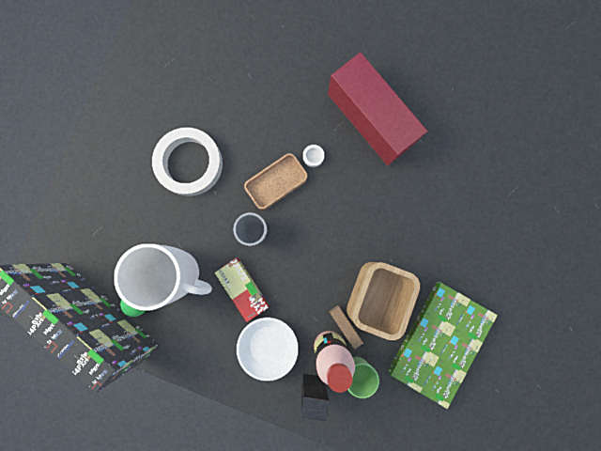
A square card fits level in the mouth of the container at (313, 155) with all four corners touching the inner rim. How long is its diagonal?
25 mm.
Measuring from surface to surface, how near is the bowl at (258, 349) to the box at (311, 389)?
24 mm.
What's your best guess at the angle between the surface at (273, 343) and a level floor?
0°.
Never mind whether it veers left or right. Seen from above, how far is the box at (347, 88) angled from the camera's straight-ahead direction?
38°.
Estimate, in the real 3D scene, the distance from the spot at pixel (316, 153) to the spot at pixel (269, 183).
92 mm.
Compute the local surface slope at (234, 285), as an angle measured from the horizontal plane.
0°.
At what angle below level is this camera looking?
85°.
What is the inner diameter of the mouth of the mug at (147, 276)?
79 mm.
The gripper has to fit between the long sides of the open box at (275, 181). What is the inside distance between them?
48 mm.
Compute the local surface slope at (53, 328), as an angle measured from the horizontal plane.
0°.
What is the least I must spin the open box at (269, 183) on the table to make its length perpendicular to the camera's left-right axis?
56°.
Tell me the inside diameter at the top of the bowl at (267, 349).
88 mm.
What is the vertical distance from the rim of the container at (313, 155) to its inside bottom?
12 mm.
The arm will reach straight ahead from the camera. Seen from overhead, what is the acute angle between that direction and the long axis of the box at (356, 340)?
33°.
